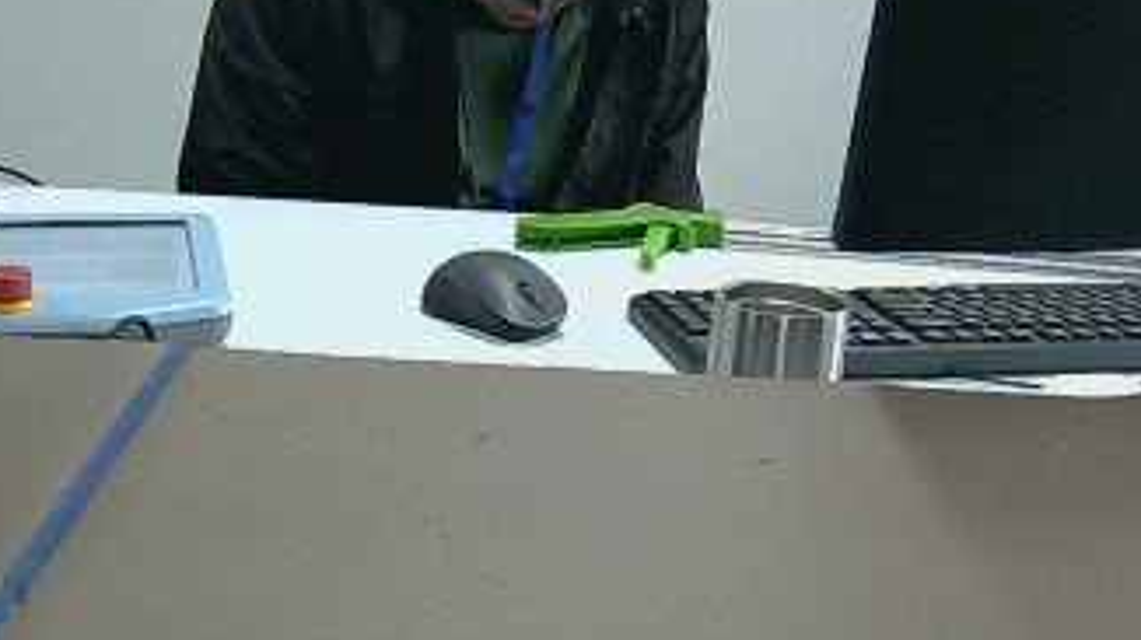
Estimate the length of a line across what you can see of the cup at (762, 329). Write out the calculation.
True size ≈ 5.5 cm
Edges: (712, 328), (845, 332)
Size in the image = √((845 - 712)² + (332 - 328)²) = 133 px
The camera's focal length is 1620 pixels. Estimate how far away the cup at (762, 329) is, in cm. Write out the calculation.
Distance from the camera = focal length · true size / size in the image = 1620 · 5.5 / 133 = 67.0 cm
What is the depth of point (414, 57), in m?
1.443
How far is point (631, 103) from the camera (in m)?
1.504
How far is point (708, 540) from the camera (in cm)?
51.0
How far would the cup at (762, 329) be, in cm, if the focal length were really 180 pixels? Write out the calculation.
Distance from the camera = focal length · true size / size in the image = 180 · 5.5 / 133 = 7.4 cm
